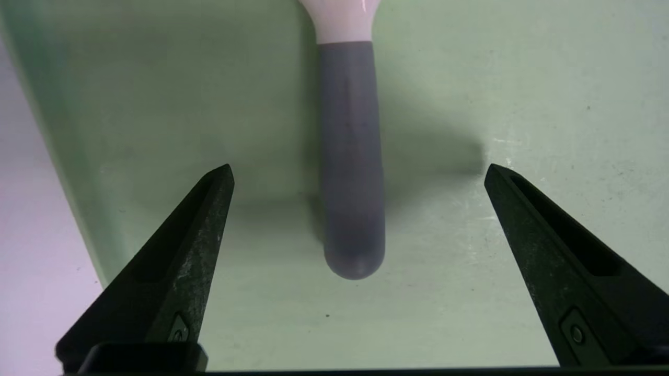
pixel (x=403, y=249) distance from lens (inches): 5.8
pixel (x=355, y=38) distance from lens (inches): 4.0
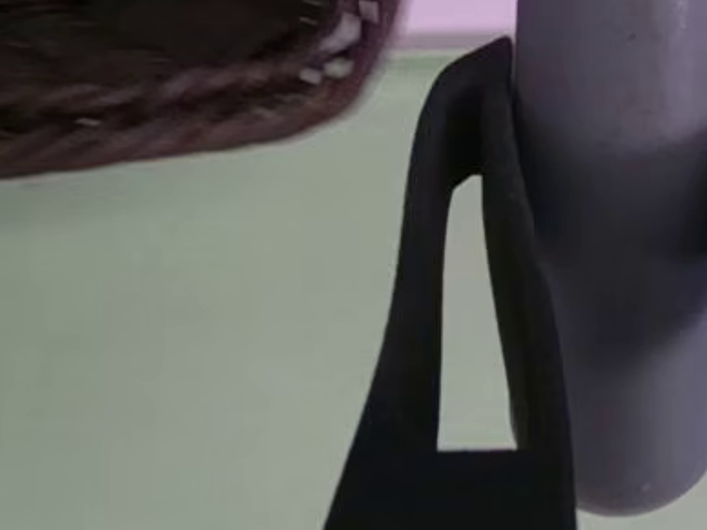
pixel (x=239, y=106) distance from lens (inches): 8.9
pixel (x=190, y=405) distance from lens (inches): 12.7
